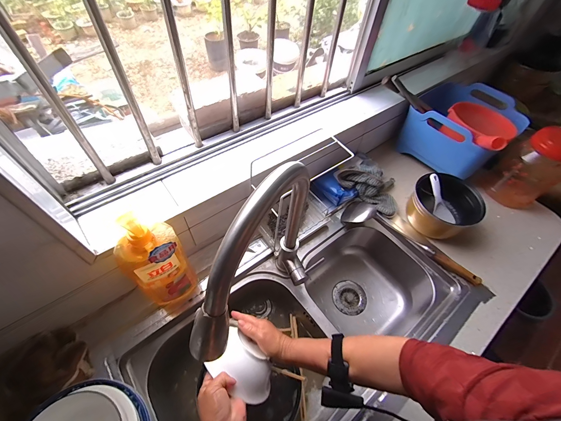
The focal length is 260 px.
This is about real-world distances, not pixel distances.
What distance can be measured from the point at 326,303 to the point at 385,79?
71.8 centimetres

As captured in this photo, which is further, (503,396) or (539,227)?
(539,227)

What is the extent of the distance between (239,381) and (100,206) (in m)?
0.437

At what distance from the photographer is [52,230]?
0.390 m

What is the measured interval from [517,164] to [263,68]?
7.931ft

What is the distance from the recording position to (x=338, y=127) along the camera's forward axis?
72.2 centimetres

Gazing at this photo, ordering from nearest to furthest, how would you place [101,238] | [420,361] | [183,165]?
[420,361] → [101,238] → [183,165]

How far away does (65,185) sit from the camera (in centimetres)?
54.8

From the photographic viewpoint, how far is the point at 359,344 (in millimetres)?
441

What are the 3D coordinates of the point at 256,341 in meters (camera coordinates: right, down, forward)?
(-0.045, 0.249, 0.501)

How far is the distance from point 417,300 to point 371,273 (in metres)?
0.154

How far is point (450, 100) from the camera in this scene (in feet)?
3.256

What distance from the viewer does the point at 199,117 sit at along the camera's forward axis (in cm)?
64.8

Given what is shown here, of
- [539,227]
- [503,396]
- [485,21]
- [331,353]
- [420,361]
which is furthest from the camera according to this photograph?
[485,21]

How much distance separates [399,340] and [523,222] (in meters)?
0.707

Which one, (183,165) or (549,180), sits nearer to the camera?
(183,165)

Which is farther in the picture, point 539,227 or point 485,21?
point 485,21

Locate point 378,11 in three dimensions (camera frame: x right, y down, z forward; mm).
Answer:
(258, -526, 693)

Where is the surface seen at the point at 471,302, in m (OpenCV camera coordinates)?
(0.479, 0.230, 0.657)

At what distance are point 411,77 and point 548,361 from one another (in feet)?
5.004

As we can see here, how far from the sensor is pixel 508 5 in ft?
3.715

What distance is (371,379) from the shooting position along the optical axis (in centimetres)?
42.0

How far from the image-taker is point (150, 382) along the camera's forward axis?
56.5cm
